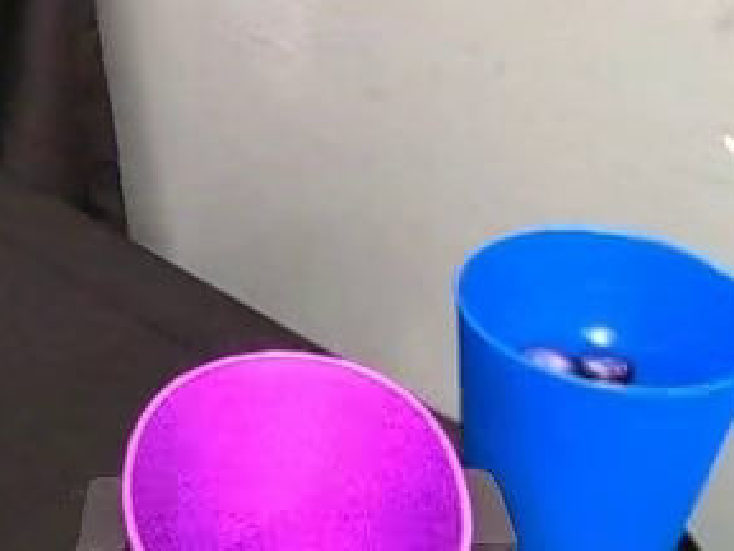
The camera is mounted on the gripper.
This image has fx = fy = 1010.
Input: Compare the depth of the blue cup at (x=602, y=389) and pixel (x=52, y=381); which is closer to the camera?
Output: The blue cup at (x=602, y=389) is closest.
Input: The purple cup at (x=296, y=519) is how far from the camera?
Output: 18.0cm or so.
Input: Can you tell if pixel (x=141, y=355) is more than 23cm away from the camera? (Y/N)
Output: Y
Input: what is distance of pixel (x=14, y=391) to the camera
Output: Close to 44.4cm.
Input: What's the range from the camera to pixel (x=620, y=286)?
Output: I'd estimate 24.9cm.
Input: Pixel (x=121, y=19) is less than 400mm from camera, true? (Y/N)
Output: N
